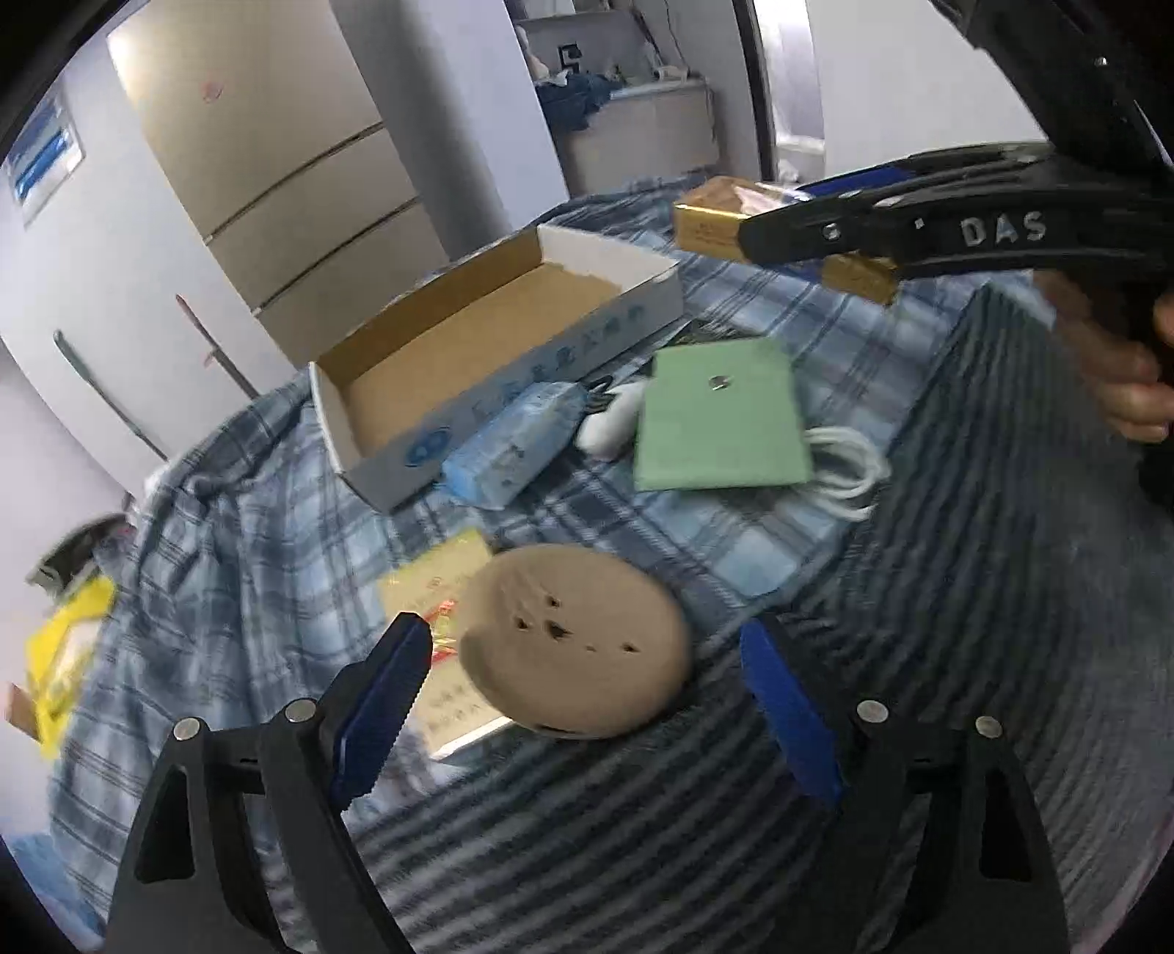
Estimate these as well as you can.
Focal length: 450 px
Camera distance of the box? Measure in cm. 31.9
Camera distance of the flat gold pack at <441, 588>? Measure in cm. 18.1
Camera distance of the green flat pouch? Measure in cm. 18.9
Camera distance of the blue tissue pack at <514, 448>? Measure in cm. 20.6
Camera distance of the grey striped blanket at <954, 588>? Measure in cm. 10.4
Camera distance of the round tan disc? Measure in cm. 14.1
